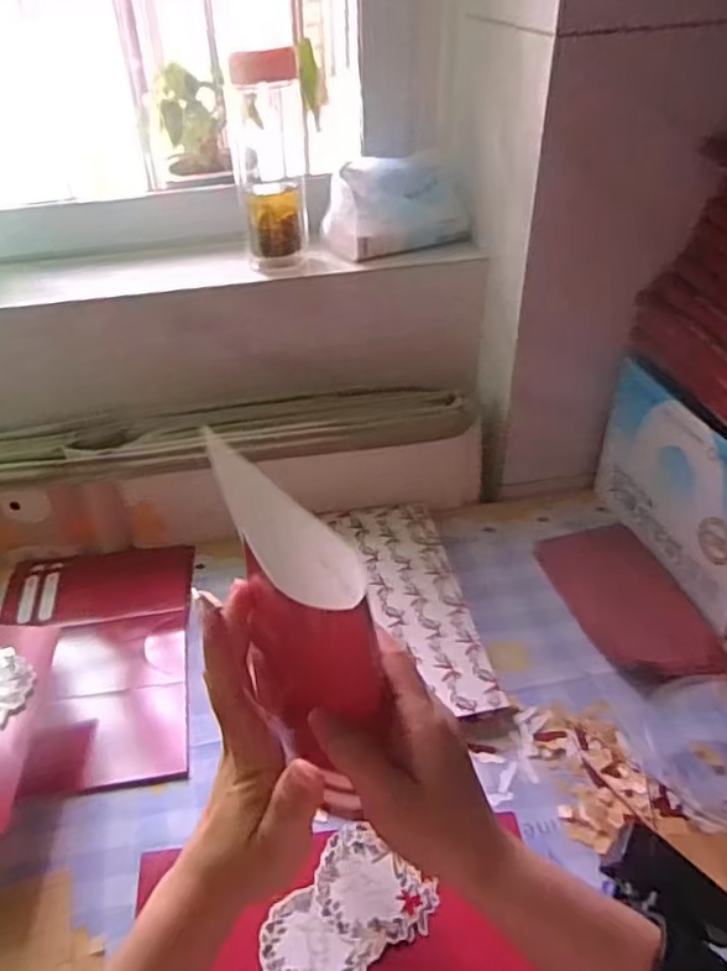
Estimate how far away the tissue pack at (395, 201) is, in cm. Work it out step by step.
Edge pixels: (323, 217), (469, 217)
Real size ~ 15.0 cm
Size in the image = 469 - 323 = 146 px
Focal length ~ 720 px
Distance from the camera = focal length * real size / size in the image = 720 * 15.0 / 146 = 74.0 cm
